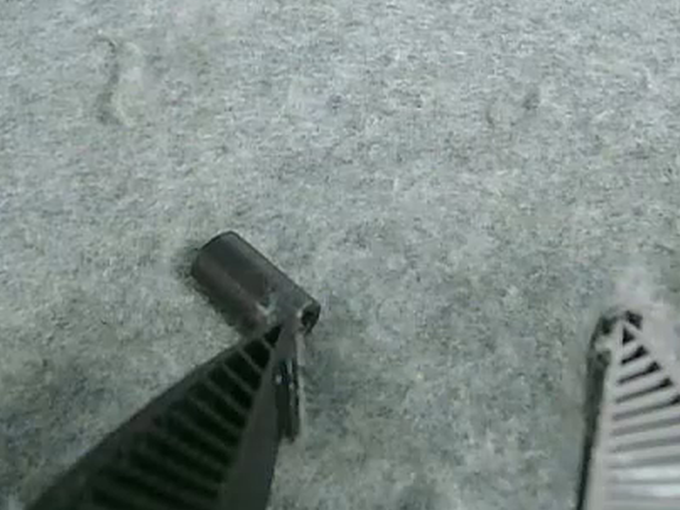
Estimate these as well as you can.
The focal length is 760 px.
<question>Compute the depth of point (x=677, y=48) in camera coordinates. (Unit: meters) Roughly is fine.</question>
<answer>0.28</answer>
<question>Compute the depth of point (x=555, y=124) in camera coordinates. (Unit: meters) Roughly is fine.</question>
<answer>0.26</answer>
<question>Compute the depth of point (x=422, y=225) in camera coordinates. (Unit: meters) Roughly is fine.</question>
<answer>0.23</answer>
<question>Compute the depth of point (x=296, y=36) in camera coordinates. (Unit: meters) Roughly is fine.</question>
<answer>0.28</answer>
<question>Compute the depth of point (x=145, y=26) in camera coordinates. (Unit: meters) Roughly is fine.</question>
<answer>0.29</answer>
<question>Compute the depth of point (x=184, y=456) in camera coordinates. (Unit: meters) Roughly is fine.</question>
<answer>0.10</answer>
